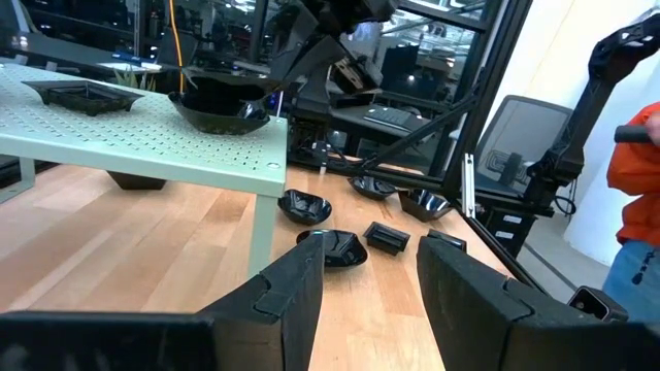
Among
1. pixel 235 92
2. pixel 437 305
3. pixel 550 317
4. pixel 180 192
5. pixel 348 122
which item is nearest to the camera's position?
pixel 550 317

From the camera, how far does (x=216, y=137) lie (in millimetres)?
303

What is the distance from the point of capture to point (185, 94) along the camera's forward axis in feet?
1.00

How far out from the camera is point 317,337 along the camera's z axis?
29.7cm

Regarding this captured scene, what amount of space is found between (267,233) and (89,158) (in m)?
0.13

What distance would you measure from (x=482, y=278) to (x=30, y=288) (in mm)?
362

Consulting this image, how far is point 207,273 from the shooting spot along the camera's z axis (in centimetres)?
34.9

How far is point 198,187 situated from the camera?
0.54m

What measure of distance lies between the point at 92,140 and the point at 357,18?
0.26m

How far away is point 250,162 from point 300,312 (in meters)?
0.20

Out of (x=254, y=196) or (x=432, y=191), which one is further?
(x=432, y=191)

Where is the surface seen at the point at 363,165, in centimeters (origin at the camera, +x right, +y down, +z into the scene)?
(7.1, -5.5, 77.3)

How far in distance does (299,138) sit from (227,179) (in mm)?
521

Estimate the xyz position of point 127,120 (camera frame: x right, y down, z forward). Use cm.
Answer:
(-18.2, -6.1, 29.3)

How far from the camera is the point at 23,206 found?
383 millimetres

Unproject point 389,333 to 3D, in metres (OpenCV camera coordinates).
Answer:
(0.055, 0.141, 0.324)

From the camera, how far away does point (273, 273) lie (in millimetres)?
75

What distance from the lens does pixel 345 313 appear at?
33.6 centimetres

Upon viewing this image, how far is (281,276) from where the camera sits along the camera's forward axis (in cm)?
7.3

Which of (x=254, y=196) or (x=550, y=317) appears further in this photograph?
(x=254, y=196)

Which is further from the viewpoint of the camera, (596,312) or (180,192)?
(180,192)

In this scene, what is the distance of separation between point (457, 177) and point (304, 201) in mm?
404

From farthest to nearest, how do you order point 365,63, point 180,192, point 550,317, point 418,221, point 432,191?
point 432,191 > point 418,221 > point 180,192 > point 365,63 > point 550,317
